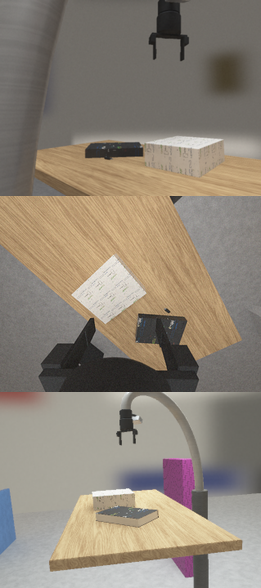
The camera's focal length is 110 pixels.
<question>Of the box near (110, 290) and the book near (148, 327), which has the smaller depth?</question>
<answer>the box</answer>
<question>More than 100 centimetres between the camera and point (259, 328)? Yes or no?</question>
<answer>yes</answer>
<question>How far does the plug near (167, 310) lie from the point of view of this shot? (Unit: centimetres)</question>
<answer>46.8 centimetres</answer>
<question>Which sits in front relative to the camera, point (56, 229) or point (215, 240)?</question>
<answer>point (56, 229)</answer>
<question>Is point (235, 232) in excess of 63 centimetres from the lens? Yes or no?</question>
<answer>yes</answer>
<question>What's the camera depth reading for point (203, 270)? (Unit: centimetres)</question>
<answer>40.5 centimetres</answer>
